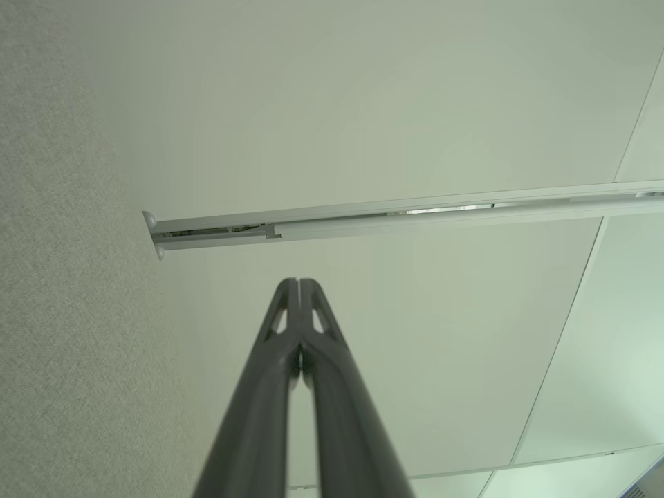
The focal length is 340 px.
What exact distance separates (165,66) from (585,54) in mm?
757

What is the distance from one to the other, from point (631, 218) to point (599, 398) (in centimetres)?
70.4

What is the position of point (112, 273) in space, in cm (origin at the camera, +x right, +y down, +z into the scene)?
(-18.7, 2.1, 27.2)

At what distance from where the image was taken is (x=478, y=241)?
0.814 m

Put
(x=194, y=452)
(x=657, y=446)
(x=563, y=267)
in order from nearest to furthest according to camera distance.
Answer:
1. (x=194, y=452)
2. (x=563, y=267)
3. (x=657, y=446)

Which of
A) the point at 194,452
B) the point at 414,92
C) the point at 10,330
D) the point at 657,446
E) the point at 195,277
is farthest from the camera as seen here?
the point at 657,446

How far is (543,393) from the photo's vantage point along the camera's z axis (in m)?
1.110

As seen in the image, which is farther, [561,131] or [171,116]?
[561,131]

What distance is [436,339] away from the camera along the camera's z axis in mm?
946

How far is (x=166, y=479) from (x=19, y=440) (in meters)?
0.211

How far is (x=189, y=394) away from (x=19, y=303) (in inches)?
12.19

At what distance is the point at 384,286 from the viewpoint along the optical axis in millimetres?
842

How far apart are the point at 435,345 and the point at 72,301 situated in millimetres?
907

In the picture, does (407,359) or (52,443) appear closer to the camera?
(52,443)

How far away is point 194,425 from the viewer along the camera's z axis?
43.2 cm

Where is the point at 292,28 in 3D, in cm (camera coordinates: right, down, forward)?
(-6.6, -37.3, 57.2)

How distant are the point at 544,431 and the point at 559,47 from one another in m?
1.240

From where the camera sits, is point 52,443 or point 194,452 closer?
point 52,443

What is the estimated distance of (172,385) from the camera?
1.223 feet

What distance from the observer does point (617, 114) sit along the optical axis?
70.3 cm

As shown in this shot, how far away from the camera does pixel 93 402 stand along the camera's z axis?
221mm

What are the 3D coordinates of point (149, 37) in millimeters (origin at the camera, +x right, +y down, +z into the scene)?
(-302, -352, 542)

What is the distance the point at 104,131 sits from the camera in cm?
30.1
